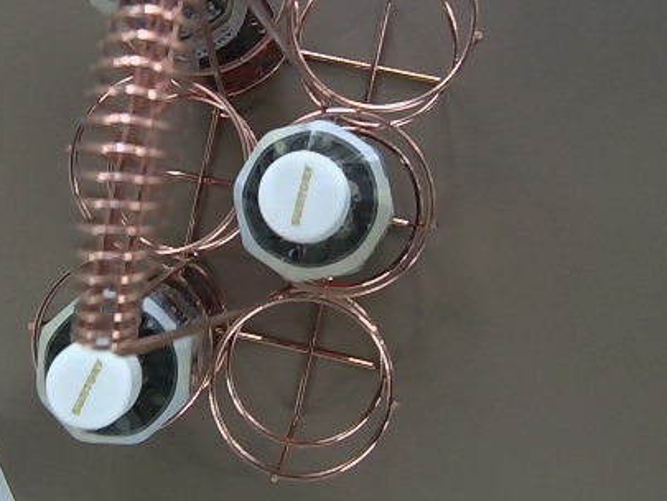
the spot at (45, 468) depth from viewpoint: 48.2 centimeters
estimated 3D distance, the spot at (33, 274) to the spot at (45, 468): 12.5 centimeters
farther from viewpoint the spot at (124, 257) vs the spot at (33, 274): the spot at (33, 274)
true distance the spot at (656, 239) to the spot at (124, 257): 31.6 centimeters
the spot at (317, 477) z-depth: 46.8 centimeters
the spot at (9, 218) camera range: 48.2 centimeters
